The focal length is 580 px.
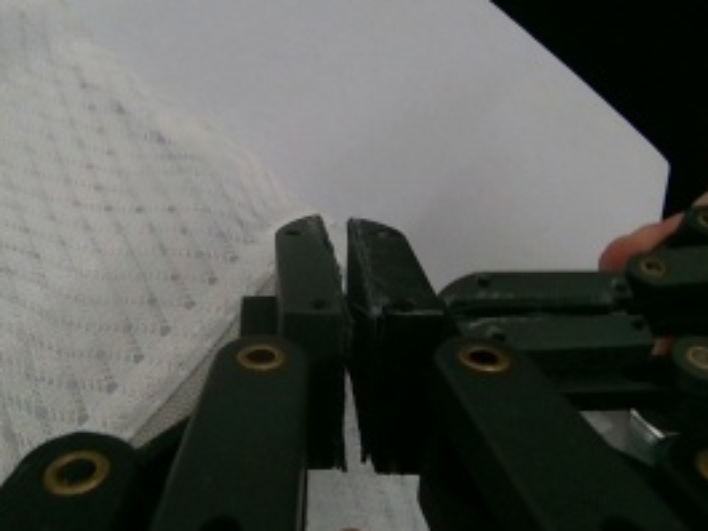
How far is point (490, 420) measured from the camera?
0.06 meters

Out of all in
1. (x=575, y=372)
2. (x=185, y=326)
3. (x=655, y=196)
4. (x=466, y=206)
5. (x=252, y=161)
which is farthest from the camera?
(x=655, y=196)

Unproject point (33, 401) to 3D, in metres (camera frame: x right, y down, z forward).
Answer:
(-0.055, 0.024, 0.094)

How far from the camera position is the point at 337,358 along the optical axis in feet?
0.27

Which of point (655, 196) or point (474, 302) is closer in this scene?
point (474, 302)

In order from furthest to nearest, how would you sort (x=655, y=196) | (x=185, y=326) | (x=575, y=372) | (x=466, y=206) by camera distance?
(x=655, y=196)
(x=466, y=206)
(x=185, y=326)
(x=575, y=372)

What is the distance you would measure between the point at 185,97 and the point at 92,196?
0.05 m

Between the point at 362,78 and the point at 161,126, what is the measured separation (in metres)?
0.09

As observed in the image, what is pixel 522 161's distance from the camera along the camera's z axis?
25.2cm

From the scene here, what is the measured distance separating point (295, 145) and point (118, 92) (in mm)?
56

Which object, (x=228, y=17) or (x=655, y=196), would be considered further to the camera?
(x=655, y=196)

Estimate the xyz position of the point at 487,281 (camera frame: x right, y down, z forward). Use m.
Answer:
(0.023, 0.003, 0.108)

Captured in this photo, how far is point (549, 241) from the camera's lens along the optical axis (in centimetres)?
23.2

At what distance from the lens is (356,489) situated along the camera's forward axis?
13.0 centimetres

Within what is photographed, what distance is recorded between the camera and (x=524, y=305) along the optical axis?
0.338 feet

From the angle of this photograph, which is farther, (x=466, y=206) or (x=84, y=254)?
(x=466, y=206)

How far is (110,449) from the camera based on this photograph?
0.196ft

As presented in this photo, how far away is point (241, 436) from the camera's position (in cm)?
6.2

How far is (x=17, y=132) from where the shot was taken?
135mm

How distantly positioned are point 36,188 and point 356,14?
16.0 cm

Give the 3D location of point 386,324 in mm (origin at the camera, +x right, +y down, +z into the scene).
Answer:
(4, 8, 77)

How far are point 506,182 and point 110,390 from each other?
17.7 cm

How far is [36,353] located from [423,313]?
2.72 inches
